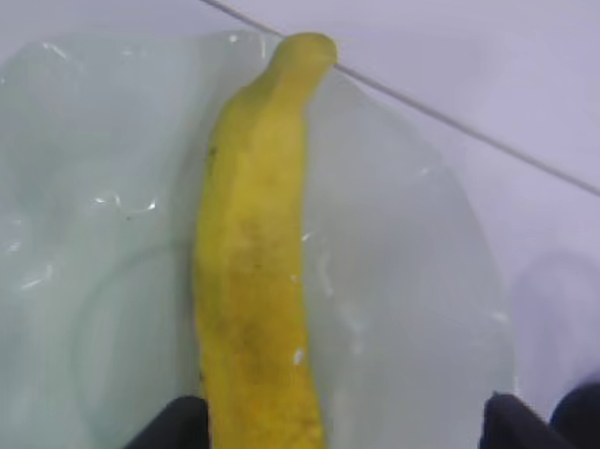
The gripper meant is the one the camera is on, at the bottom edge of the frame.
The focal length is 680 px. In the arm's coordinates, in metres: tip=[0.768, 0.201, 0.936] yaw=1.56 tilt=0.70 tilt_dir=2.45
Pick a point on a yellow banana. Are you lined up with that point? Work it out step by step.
Yellow banana: pixel (257, 359)
Where the gripper would land, going straight down: (145, 406)
Offset right in the picture ≈ 0.031 m
Offset up in the picture ≈ 0.017 m
Picture right, in the arm's axes = (cos(yaw), sin(yaw)) = (cos(1.56), sin(1.56)) = (0.011, 1.000)
Picture up, in the arm's axes = (-sin(yaw), cos(yaw)) = (-1.000, 0.011)
Move = offset right × picture right + offset up × picture up = 0.031 × (0.011, 1.000) + 0.017 × (-1.000, 0.011) = (-0.017, 0.031) m
Goal = tip + move = (0.768, 0.201) + (-0.017, 0.031) = (0.751, 0.232) m
Distance to move = √((-0.017)² + 0.031²) = 0.035 m
Lined up (within 0.02 m)? 0.035 ≥ 0.02, so no
